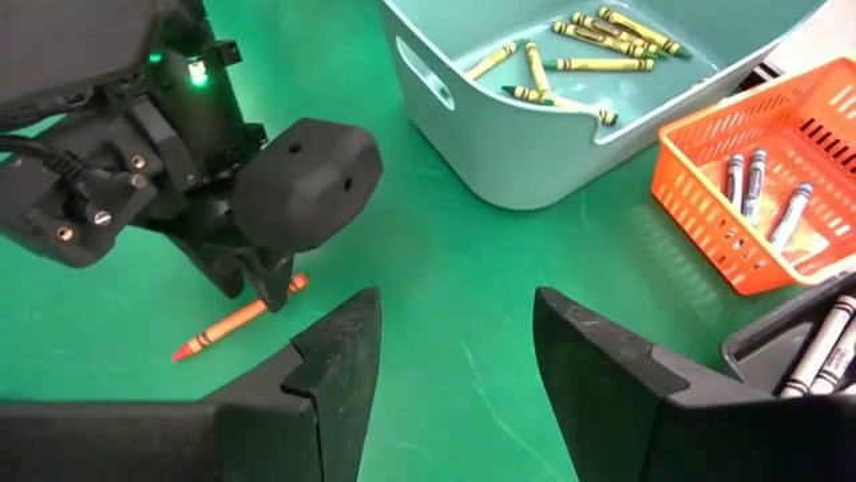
From the camera, how far is the orange bin @ (x=792, y=115)? -> Approximately 311 mm.
Left or right of the gripper: the orange crayon @ (x=248, y=313)? -> Looks like left.
What's the distance from my viewpoint to the teal bin @ (x=524, y=151)? -> That's 226 mm.
Tell me the horizontal and vertical moves to align the end effector with the teal bin @ (x=524, y=151). -> 41 mm right and 17 mm up to line up with the teal bin @ (x=524, y=151).
Left or right of the claw is the yellow-green crayon @ (x=673, y=44)? -> Confirmed: right.
Figure out whether the orange bin @ (x=792, y=115) lies left or right of the hand. -> That's right.
